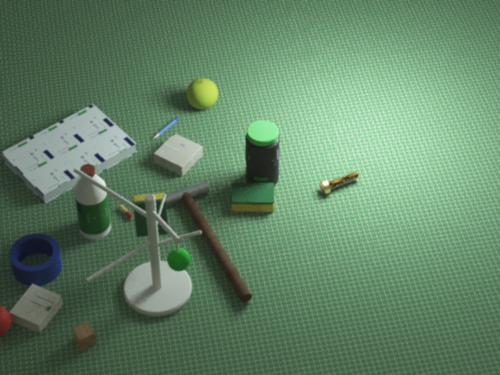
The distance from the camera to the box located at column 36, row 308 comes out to 8.4 feet.
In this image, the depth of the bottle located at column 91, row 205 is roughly 8.7 feet.
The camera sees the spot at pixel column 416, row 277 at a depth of 8.7 feet.
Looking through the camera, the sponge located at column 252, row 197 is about 9.1 feet away.
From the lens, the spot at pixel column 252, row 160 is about 9.0 feet away.
